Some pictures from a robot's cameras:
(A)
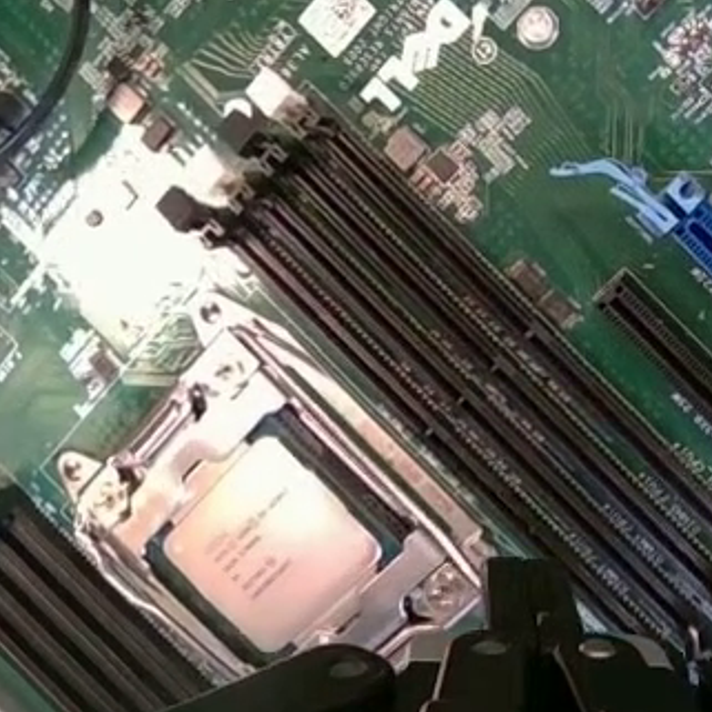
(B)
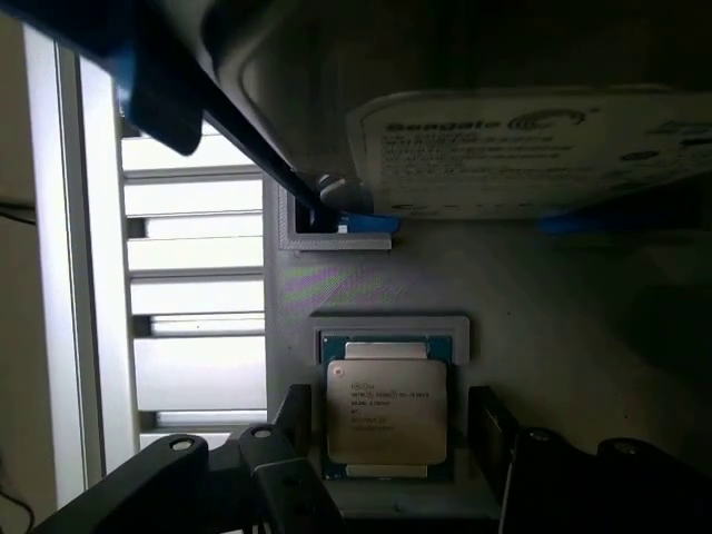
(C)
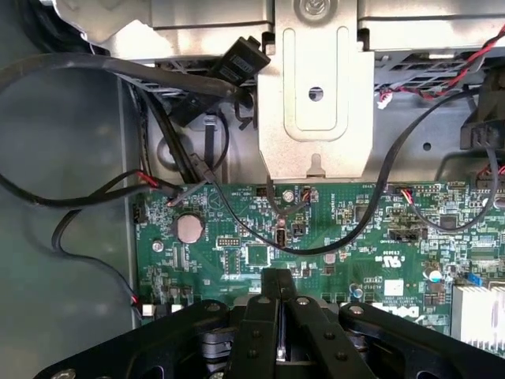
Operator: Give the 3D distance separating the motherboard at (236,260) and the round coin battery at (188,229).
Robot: 1.6 in
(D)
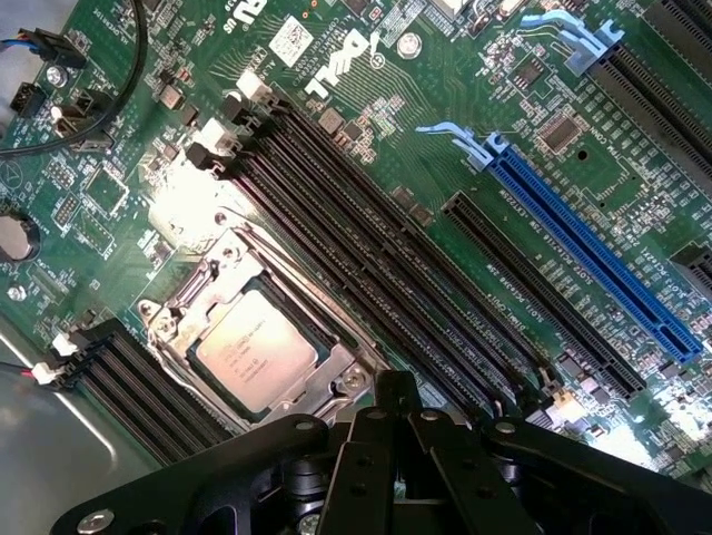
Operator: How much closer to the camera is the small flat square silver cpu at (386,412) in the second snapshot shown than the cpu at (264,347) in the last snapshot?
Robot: 0.9 in
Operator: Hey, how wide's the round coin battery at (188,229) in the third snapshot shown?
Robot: 0.8 in
